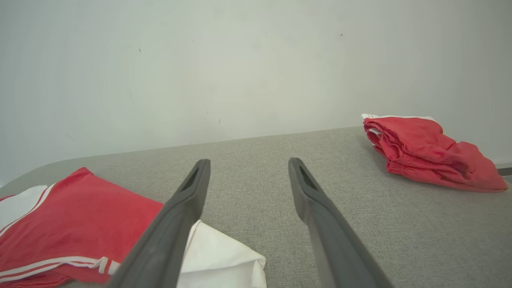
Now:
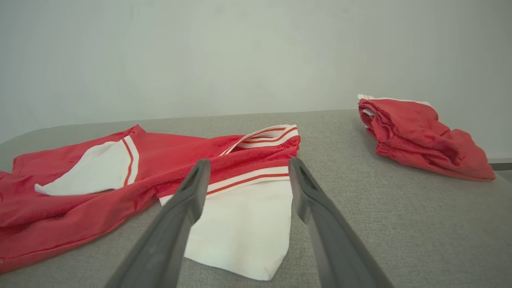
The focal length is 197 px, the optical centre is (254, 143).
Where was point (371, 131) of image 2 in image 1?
[380, 149]
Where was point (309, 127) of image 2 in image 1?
[317, 147]
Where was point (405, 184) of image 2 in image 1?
[421, 201]
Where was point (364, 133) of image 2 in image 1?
[372, 151]
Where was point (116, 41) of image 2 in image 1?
[125, 76]
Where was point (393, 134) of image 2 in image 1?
[402, 153]
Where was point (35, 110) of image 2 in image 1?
[45, 143]
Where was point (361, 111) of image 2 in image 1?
[367, 130]
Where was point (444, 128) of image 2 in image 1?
[450, 141]
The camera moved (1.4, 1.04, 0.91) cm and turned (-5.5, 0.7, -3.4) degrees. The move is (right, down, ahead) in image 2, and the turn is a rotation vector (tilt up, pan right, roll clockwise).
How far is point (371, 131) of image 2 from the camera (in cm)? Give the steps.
Same point in image 1: (380, 149)
Lens distortion: small
Without the rotation = (380, 149) rotated by (5.5, -0.7, 3.4) degrees = (377, 137)
Parallax in x = 377 - 371 = 6 px, too small to triangulate
Estimated depth ~ 32.0 cm
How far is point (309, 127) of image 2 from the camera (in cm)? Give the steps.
Same point in image 1: (317, 147)
Lens distortion: small
Without the rotation = (317, 147) rotated by (5.5, -0.7, 3.4) degrees = (315, 132)
Parallax in x = 315 - 309 = 6 px, too small to triangulate
Estimated depth ~ 36.8 cm
